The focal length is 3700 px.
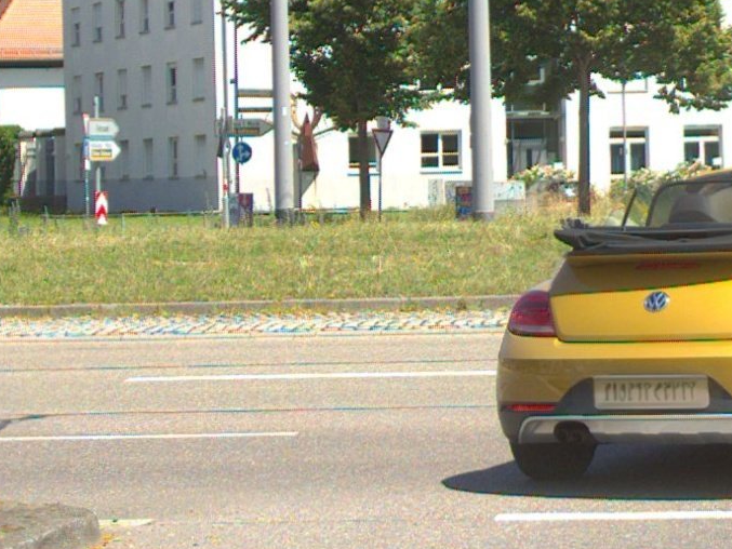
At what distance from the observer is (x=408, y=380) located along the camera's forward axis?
23.1 metres

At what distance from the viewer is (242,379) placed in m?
23.6

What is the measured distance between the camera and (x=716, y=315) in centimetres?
1581

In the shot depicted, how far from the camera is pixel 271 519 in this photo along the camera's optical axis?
1578 cm

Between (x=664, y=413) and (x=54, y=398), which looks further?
(x=54, y=398)

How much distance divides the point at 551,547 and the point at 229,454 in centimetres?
459

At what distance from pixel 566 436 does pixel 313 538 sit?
6.02 feet

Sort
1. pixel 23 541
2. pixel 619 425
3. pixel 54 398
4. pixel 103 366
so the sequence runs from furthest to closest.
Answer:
pixel 103 366, pixel 54 398, pixel 619 425, pixel 23 541

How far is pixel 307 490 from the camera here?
1676 cm

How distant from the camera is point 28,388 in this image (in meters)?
23.3

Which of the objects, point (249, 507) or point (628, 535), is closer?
point (628, 535)

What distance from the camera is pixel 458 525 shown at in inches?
601

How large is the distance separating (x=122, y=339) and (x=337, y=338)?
5.63 feet

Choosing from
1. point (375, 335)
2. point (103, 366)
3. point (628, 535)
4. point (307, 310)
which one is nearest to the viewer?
point (628, 535)

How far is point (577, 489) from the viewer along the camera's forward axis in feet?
54.0

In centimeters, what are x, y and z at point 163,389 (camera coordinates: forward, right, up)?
(2288, -124, -71)

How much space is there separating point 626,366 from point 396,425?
4279 millimetres

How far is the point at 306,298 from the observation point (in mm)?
30456

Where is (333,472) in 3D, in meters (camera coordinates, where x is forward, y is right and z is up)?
(17.64, -0.15, -0.94)

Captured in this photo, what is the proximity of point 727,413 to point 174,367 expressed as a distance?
9.52m

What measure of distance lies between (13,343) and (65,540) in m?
14.0

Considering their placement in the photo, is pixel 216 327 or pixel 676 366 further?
pixel 216 327

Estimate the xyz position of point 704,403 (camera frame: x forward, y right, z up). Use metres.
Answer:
(15.69, 1.43, -0.54)
